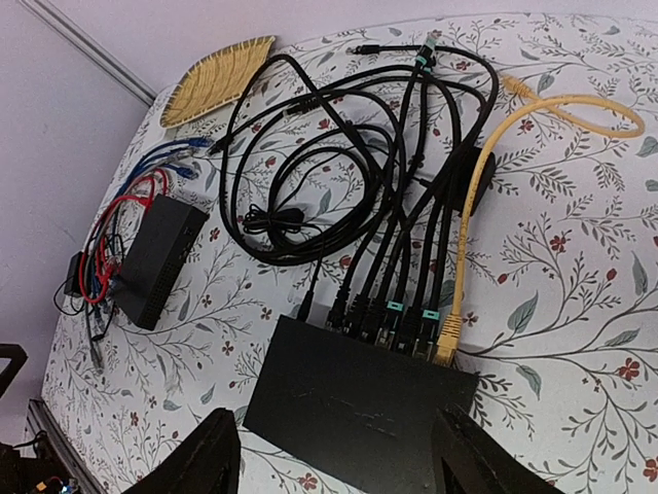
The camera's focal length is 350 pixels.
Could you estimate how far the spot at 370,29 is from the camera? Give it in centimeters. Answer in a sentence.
The z-distance from the camera to the spot at 370,29 is 41.6cm.

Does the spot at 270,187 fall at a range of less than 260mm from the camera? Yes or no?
no

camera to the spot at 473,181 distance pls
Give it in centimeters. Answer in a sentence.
The camera sees the spot at 473,181 at a depth of 23.1cm.

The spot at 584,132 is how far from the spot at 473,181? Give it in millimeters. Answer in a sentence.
In the real scene, the spot at 473,181 and the spot at 584,132 are separated by 129mm, point to point.

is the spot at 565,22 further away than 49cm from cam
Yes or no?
no

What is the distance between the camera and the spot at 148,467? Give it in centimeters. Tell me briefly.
From the lens, the spot at 148,467 is about 30.7cm away.

